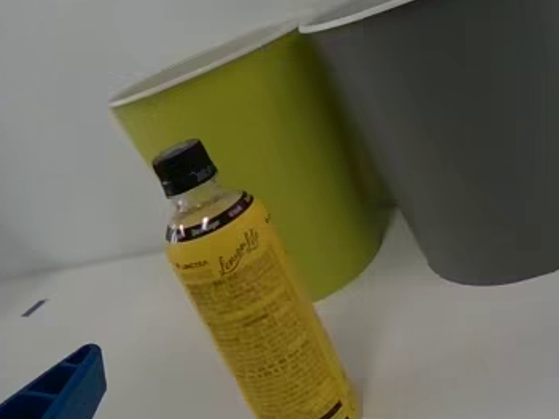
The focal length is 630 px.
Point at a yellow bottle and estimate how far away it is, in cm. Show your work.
Position in the image: (257, 316)
Edge pixels: (204, 323), (295, 277)
Size in pixels = sqrt((295 - 204)^2 + (323 - 277)^2) = 102 px
Real size ≈ 5.8 cm
Depth = focal length * real size / size in pixels = 630 * 5.8 / 102 = 35.8 cm
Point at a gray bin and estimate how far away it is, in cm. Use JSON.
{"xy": [483, 126], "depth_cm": 41.9}
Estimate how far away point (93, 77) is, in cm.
73.3
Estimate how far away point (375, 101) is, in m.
0.435
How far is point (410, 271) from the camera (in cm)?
54.6
